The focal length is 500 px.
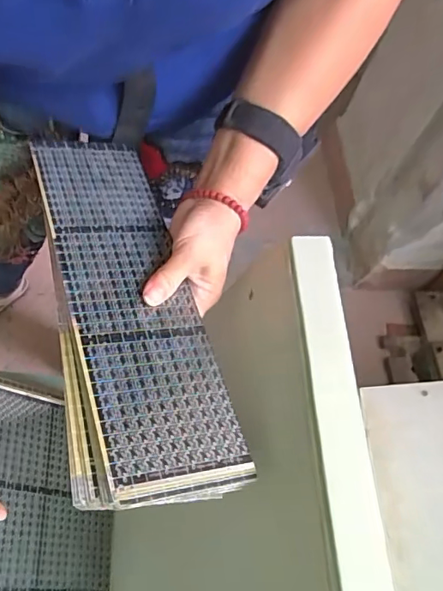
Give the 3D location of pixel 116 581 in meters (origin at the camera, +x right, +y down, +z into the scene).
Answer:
(-0.127, 0.341, 0.537)

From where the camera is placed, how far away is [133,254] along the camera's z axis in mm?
428

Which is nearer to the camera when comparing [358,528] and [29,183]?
[358,528]

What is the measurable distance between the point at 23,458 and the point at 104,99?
0.386 metres

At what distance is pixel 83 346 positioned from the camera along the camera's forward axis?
35.3 centimetres

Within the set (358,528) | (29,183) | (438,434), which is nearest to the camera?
(358,528)

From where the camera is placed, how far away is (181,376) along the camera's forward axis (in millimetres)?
370

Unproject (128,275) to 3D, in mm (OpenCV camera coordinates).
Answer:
(-81, -12, 410)

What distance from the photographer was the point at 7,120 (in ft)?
1.713

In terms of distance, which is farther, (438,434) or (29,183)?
(438,434)

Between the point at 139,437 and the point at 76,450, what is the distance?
0.146ft

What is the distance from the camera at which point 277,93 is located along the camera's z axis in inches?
16.56

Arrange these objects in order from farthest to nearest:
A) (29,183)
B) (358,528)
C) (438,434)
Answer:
1. (438,434)
2. (29,183)
3. (358,528)

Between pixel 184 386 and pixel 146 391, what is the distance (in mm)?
30

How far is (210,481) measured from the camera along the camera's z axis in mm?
331

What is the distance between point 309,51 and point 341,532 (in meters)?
0.334

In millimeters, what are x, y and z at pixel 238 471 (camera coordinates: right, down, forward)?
(8, 126, 343)

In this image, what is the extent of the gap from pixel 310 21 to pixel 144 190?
0.179 meters

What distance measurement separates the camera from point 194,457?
336 millimetres

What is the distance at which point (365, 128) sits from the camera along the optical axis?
1.440 metres

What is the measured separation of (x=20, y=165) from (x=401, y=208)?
38.53 inches

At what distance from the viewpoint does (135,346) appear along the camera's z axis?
0.370 metres

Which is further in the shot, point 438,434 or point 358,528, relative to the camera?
point 438,434
